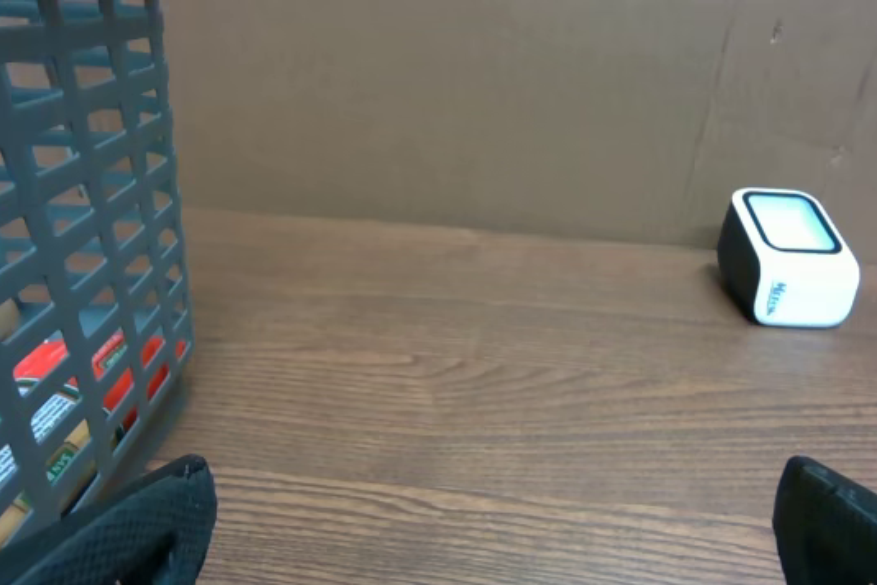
The lateral shift required before the jaws line up with the grey basket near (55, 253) is 15.8 cm to the left.
The along-axis distance from the fingertips to the grey basket works out to 11.0 cm.
